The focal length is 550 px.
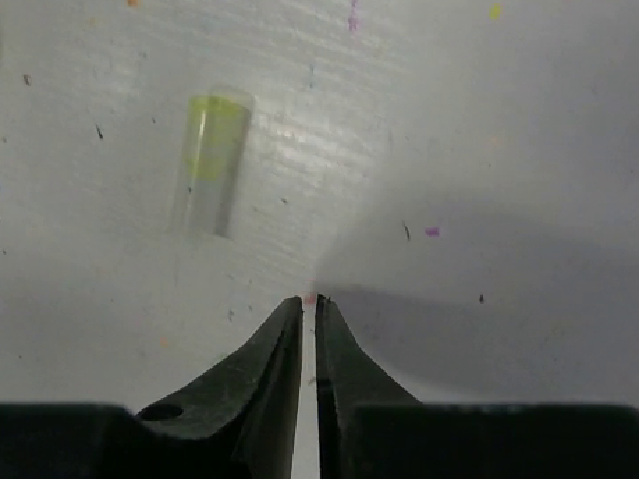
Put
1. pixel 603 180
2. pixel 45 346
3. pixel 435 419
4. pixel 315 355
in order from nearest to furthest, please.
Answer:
pixel 435 419 < pixel 315 355 < pixel 603 180 < pixel 45 346

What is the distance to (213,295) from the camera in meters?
0.170

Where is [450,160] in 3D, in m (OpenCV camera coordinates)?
(0.032, -0.019, 0.134)

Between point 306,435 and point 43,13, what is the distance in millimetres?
152

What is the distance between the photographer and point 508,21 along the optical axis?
11.9cm

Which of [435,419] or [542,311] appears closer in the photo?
[435,419]

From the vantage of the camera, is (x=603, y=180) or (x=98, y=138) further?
(x=98, y=138)

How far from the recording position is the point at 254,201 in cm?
15.4

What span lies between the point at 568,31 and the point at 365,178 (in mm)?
57

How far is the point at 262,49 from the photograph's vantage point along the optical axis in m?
0.137

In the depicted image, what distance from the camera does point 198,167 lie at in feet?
0.508

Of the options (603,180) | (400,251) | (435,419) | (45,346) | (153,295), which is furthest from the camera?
(45,346)

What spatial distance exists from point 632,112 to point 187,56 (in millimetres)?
108

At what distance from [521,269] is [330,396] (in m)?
0.074

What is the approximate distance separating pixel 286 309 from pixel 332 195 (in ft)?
0.107

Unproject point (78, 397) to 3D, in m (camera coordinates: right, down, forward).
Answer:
(-0.091, 0.060, 0.208)

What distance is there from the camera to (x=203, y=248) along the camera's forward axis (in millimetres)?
165

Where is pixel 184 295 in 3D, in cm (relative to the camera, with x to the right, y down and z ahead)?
(-4.3, 1.8, 17.4)

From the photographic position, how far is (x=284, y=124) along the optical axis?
5.61 inches

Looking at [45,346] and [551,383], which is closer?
[551,383]

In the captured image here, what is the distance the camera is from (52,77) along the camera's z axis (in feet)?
0.515

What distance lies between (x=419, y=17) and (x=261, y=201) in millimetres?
63

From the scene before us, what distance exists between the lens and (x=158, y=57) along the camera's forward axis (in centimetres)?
14.5
